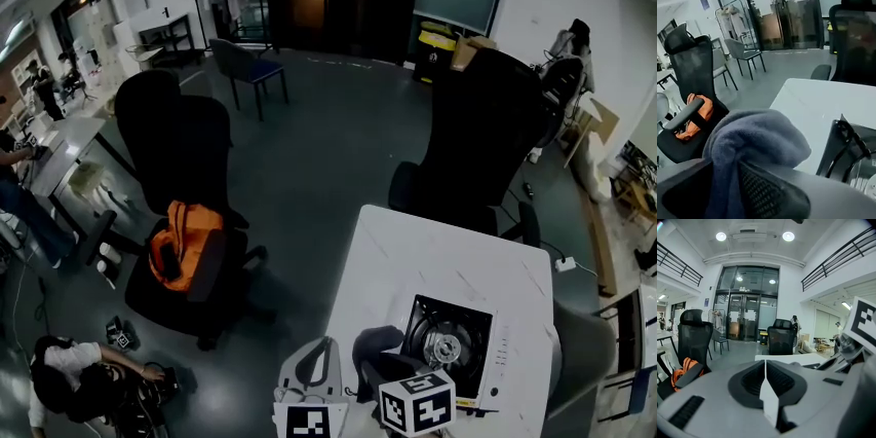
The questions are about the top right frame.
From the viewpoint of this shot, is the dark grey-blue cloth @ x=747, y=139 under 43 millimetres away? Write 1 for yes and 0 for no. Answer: 0
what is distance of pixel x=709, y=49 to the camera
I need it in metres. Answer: 0.647 metres
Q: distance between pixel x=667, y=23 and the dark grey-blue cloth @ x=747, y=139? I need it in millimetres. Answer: 5821 millimetres
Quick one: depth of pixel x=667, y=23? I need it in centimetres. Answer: 311.8 centimetres
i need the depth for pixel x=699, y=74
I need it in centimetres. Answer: 75.1 centimetres
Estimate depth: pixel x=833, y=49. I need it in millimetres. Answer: 2524 millimetres
